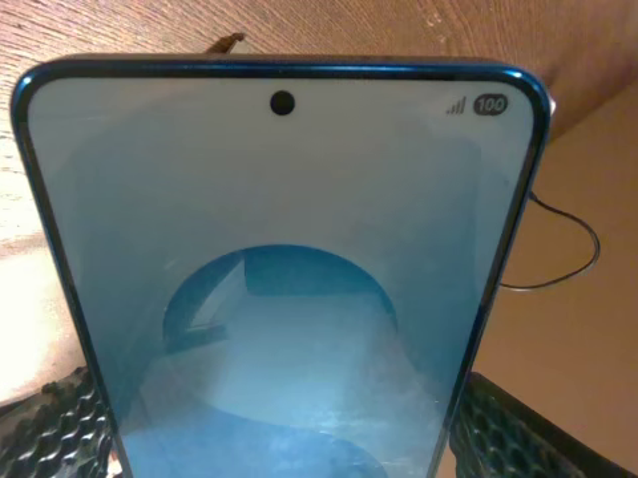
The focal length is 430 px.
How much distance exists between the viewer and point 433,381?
0.09 metres

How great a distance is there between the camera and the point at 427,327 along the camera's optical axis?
0.08 meters

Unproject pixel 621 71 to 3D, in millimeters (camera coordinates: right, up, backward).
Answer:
(425, 237, -633)

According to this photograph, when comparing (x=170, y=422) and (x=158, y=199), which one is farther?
(x=170, y=422)

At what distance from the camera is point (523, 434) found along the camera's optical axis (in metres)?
0.07

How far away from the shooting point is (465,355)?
0.09 m

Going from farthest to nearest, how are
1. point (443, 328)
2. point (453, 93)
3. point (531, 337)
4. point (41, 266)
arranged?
point (531, 337), point (41, 266), point (443, 328), point (453, 93)

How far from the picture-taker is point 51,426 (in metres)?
0.07

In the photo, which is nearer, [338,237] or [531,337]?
[338,237]

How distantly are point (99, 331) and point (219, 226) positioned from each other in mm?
32

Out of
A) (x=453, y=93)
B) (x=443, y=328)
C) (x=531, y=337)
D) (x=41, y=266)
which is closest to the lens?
(x=453, y=93)

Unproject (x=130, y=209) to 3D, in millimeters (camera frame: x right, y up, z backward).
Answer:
(-30, 5, -66)

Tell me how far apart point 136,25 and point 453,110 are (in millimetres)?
131

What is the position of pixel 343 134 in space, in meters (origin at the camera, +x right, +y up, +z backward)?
(0.003, 0.015, -0.063)

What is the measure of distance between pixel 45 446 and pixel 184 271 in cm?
3.4

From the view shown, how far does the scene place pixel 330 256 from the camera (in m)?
0.07

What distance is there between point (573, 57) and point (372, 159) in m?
0.50

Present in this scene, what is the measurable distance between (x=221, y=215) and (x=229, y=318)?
0.069 ft

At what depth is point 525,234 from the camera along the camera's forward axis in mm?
833

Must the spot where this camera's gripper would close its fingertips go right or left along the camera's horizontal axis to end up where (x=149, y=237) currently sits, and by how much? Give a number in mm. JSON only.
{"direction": "left", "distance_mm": 20}

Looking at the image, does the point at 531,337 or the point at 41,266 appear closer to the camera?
the point at 41,266

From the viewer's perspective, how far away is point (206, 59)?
58 mm

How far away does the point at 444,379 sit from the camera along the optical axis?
0.09 meters

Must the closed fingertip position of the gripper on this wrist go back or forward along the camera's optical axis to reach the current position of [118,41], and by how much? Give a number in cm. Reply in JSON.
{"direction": "forward", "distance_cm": 5.2}

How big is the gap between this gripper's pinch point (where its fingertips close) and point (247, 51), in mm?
150

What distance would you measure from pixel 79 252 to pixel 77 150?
1.8 cm

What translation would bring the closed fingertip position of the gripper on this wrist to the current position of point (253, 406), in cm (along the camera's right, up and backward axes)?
(-0.7, -0.1, 0.5)
